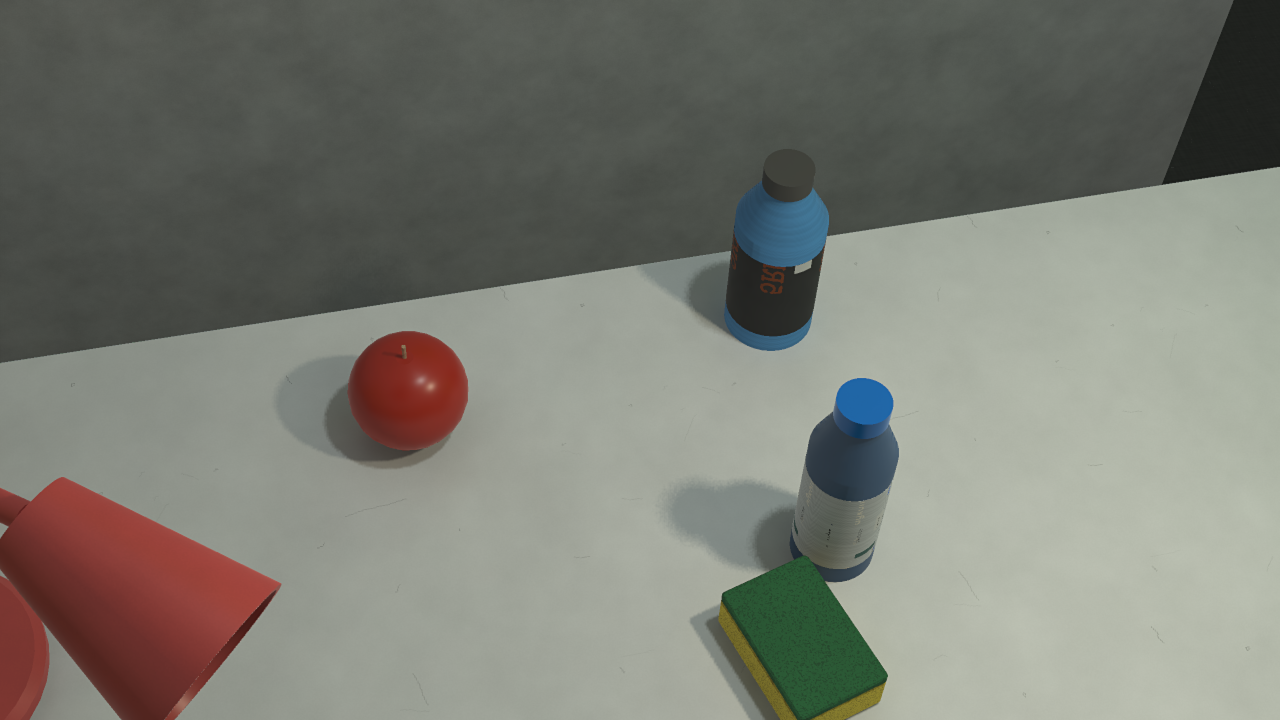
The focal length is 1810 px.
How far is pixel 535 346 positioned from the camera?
113.8cm

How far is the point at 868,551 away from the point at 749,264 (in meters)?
0.187

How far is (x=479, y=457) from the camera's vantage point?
1.086 meters

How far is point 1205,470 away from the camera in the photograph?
109.9 cm

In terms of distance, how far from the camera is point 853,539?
100.6cm

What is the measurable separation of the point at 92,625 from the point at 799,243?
1.727 ft

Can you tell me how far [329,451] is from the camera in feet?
3.558

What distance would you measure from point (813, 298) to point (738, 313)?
1.86 inches

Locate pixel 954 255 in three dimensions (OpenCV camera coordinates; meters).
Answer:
(0.208, -0.069, 1.196)

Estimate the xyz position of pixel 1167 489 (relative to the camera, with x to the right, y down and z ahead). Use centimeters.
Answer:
(31.7, 7.8, 109.0)

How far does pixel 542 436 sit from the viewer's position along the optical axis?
1097 mm

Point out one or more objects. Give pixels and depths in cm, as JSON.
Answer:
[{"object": "bottle", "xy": [846, 482], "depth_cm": 96.2}]

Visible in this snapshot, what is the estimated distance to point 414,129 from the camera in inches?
60.46

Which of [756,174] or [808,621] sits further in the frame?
[756,174]

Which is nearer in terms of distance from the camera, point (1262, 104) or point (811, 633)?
point (811, 633)

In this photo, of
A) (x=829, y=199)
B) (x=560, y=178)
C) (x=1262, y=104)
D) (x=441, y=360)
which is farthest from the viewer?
(x=1262, y=104)

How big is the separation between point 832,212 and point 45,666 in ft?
3.196

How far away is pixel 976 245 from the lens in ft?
3.944
